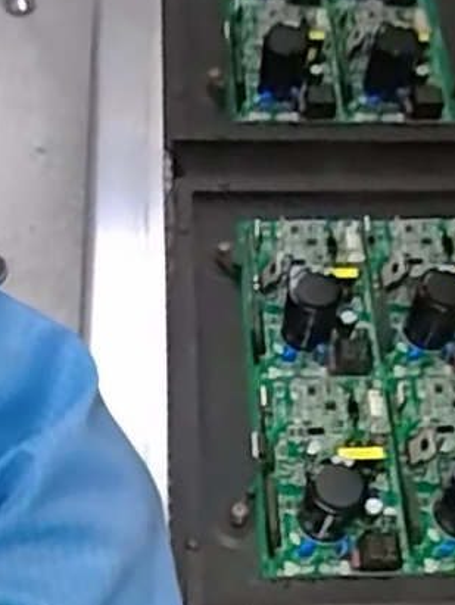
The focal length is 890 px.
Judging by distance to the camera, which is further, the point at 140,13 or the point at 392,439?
the point at 140,13

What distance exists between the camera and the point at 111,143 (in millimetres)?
670

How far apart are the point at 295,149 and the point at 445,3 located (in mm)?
172

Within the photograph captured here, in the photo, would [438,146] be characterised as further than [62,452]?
Yes

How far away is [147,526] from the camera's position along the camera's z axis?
0.367 meters

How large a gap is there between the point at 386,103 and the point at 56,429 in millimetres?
361

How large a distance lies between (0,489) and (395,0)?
0.481 meters

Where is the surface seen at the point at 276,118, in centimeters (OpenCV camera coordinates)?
(3.1, -11.9, 59.5)

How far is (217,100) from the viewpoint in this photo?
0.594 m

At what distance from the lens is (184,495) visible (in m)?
0.442

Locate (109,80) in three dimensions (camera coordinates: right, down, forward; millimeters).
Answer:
(-86, -160, 663)

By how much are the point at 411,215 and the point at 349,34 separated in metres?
0.151

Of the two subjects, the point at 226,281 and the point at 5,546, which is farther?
the point at 226,281

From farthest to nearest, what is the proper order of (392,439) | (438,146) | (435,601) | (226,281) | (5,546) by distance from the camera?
(438,146)
(226,281)
(392,439)
(435,601)
(5,546)

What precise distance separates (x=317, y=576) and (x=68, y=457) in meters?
0.160

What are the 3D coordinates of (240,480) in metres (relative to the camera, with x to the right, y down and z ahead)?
(0.007, 0.089, 0.440)

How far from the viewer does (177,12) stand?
62.9 cm

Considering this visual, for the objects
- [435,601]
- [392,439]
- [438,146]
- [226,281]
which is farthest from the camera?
[438,146]

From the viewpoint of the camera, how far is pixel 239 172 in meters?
0.564

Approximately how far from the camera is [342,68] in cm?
61.0

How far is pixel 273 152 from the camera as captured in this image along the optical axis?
581mm

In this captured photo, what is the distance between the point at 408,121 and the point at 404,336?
0.168 metres

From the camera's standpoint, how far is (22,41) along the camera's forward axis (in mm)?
1707
